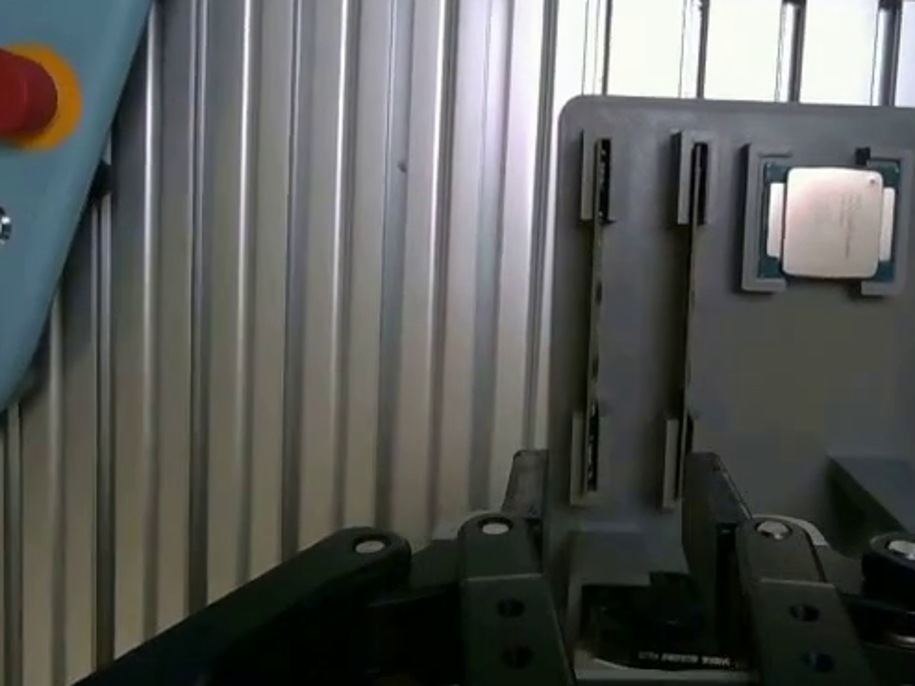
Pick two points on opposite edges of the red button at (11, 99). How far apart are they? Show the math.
Actual size: about 2.7 cm
Endpoints: (11, 52), (11, 136)
Size in pixels = 136 - 52 = 84 px
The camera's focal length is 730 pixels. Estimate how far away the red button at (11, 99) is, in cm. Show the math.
Distance = focal length * actual size / size in pixels = 730 * 2.7 / 84 = 23.5 cm
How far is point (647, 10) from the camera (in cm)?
29.3
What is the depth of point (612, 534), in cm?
30.0
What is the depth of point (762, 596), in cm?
8.6
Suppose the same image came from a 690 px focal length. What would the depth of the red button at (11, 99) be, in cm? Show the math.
Distance = focal length * actual size / size in pixels = 690 * 2.7 / 84 = 22.2 cm
